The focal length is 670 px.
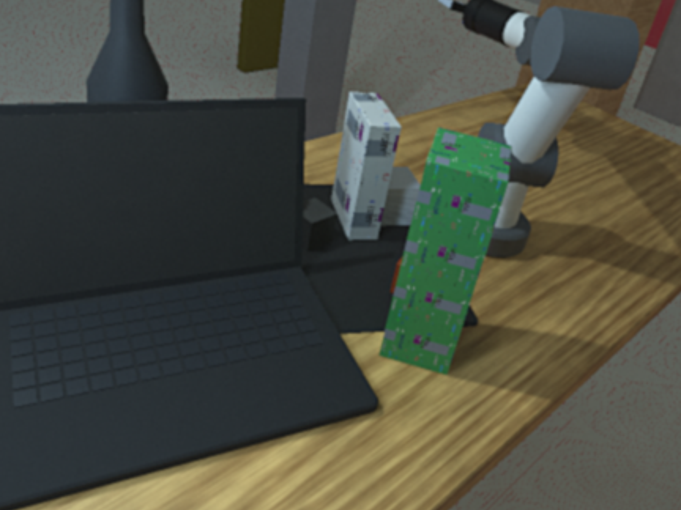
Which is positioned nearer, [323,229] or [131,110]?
[131,110]

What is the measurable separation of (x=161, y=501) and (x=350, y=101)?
0.486 meters

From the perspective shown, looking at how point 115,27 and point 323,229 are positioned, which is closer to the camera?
point 115,27

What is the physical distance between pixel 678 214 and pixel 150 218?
0.800m

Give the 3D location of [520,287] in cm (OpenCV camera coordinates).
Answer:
(21.8, 3.9, 79.9)

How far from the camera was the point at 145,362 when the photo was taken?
60.5 cm

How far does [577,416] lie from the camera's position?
1.585m

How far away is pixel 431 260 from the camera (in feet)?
1.946

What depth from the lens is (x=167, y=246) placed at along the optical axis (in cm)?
67.5

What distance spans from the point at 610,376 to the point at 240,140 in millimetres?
1383

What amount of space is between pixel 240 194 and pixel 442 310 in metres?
0.237

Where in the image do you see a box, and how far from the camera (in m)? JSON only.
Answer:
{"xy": [445, 247], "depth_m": 0.582}

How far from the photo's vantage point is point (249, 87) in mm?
2870

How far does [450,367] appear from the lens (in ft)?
2.205

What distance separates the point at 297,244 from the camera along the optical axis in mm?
737

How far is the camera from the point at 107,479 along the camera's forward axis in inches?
20.32

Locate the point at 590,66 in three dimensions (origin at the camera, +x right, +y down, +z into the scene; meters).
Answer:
(0.243, -0.182, 0.622)

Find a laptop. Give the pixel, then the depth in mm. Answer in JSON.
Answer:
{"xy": [142, 290], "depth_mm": 681}

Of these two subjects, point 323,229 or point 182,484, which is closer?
point 182,484
